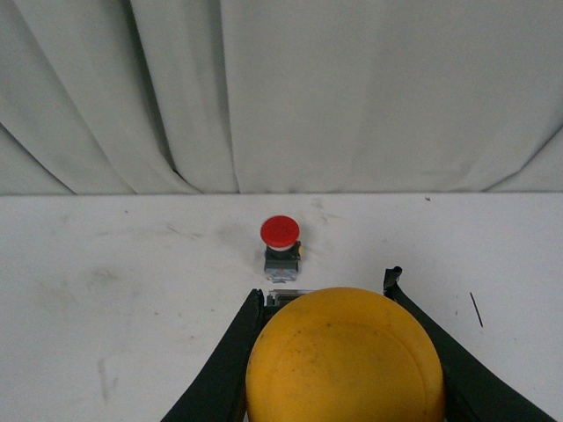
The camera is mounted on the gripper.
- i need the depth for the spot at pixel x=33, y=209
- 18.7 in
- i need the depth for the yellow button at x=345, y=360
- 2.4 in
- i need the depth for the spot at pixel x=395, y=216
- 17.7 in
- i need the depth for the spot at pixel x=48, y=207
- 18.8 in
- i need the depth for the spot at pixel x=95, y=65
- 11.6 in
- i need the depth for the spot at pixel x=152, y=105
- 13.6 in
